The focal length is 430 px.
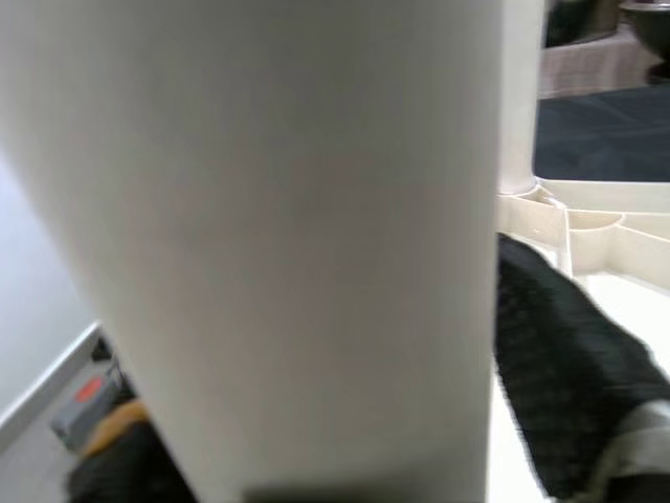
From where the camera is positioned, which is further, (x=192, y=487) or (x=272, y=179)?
(x=192, y=487)

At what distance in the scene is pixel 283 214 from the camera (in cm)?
4.8

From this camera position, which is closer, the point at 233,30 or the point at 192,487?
the point at 233,30

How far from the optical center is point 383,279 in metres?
0.052

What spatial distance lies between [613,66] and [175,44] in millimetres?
1269

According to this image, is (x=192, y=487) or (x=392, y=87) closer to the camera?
(x=392, y=87)

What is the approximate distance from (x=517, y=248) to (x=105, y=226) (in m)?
0.066

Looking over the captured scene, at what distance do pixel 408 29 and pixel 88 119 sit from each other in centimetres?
3.6

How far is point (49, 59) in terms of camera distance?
0.044 meters

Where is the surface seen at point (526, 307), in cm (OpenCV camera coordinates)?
(3.0, 1.0, 6.7)

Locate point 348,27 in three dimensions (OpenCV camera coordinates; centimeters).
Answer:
(0.1, -2.3, 4.4)

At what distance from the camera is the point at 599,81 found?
104.2cm

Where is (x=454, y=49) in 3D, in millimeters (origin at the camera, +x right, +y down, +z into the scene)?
(13, -22, 47)

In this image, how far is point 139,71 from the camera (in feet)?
0.143

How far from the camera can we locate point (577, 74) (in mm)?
1045

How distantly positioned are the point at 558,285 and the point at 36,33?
0.075 meters

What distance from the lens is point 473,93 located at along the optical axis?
0.163 feet

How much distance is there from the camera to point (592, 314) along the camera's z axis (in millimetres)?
63

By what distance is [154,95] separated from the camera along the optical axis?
44mm

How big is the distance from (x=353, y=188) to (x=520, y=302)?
3.7cm
